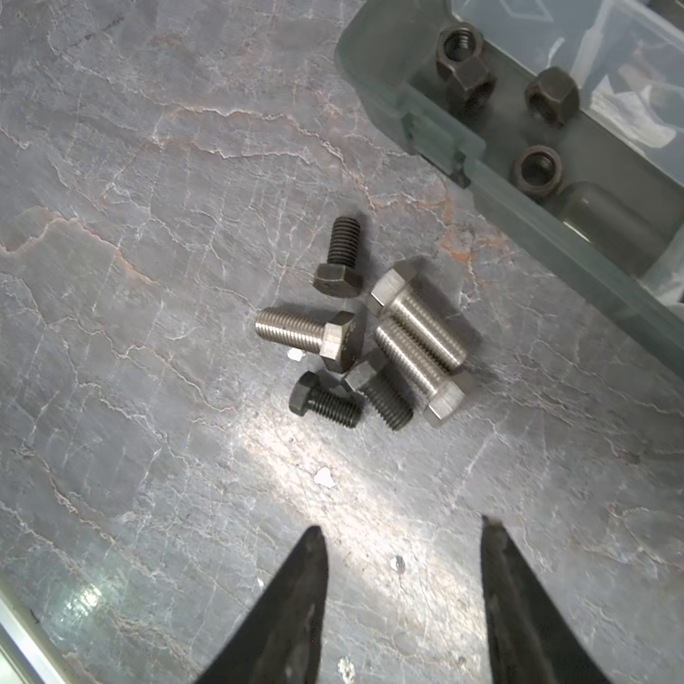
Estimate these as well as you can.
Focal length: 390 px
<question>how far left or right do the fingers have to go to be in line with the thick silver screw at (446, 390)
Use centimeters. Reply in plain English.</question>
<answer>Lining my fingers up with the thick silver screw at (446, 390) takes a sideways move of 2.0 cm to the right.</answer>
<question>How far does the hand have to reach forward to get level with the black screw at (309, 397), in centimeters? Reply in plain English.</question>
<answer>The axial distance from the jaws to the black screw at (309, 397) is 8.6 cm.</answer>
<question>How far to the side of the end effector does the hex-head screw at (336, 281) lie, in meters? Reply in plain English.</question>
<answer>Lining my fingers up with the hex-head screw at (336, 281) takes a sideways move of 0.028 m to the left.</answer>
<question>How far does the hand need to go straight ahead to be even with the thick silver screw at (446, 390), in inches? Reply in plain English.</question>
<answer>Only counting the approach direction, the thick silver screw at (446, 390) is forward of the fingertip plane by 2.8 in.</answer>
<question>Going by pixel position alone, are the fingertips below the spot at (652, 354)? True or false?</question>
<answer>True.</answer>
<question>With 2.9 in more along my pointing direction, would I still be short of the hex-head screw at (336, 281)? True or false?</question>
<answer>true</answer>
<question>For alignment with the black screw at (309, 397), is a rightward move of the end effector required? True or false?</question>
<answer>false</answer>
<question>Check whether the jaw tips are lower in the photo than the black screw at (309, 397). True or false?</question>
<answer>True.</answer>
